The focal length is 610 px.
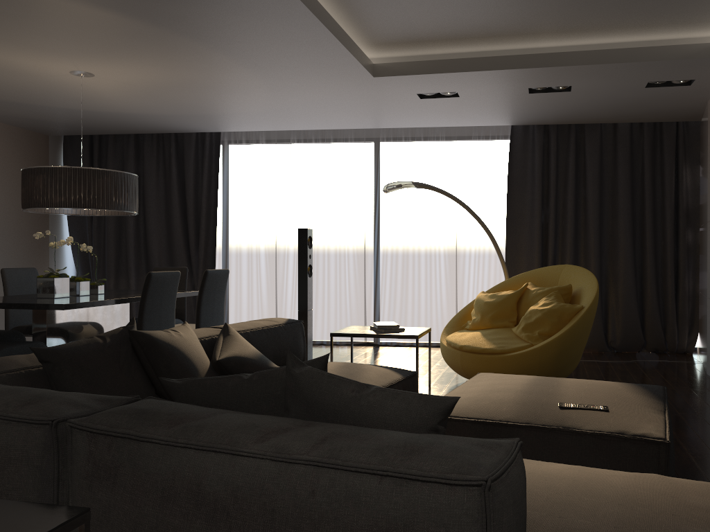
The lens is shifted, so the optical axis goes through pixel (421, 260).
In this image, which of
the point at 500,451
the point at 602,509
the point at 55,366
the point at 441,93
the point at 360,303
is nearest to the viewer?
the point at 500,451

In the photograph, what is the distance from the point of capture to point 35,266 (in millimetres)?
7038

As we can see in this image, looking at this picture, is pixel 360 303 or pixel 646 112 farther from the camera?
pixel 360 303

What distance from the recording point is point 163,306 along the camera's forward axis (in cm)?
430

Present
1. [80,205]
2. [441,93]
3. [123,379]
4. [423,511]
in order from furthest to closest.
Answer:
[441,93]
[80,205]
[123,379]
[423,511]

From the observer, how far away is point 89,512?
4.02ft

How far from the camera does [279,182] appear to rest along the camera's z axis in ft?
24.3

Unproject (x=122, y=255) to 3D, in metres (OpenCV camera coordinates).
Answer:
(-3.65, -0.05, 7.42)

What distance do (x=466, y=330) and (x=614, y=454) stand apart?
3.13 meters

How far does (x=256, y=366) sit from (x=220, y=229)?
487 centimetres

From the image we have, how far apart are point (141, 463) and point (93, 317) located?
399 centimetres

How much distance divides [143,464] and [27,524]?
239 millimetres

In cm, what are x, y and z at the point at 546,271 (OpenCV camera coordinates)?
(113, 10, 555)

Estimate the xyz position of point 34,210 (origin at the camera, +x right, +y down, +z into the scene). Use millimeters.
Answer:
(-2971, -381, 4674)

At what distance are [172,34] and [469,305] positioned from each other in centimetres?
334

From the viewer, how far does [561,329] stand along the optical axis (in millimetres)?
4522

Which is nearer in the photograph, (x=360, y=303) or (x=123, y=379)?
(x=123, y=379)

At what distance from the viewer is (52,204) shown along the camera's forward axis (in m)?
4.40

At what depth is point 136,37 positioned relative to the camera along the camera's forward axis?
3.99m

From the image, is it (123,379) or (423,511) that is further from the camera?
(123,379)

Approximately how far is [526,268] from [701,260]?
1.79m

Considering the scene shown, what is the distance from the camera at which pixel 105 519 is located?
136 centimetres

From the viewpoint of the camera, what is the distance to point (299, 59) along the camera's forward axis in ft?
14.5
